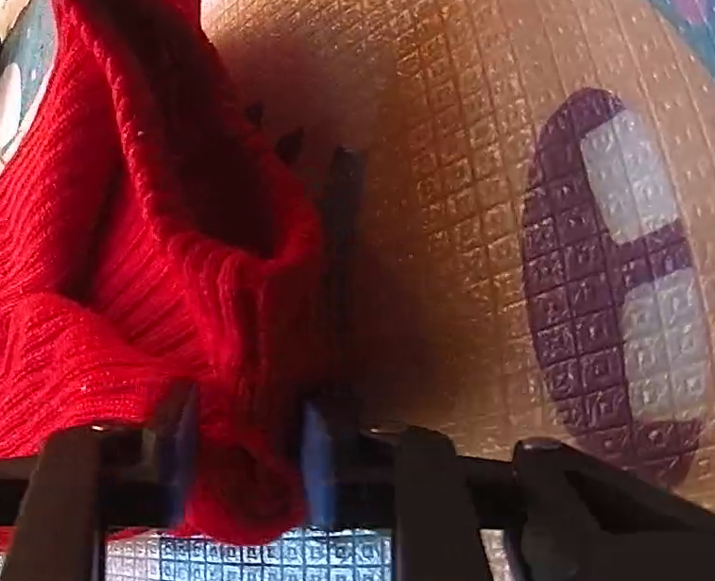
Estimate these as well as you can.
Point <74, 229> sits 24.2 cm from the camera.
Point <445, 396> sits 14.5 cm from the camera.
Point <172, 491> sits 10.0 cm from the camera.
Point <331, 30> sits 19.9 cm from the camera.
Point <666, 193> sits 11.7 cm from the camera.
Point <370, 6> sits 18.7 cm from the camera.
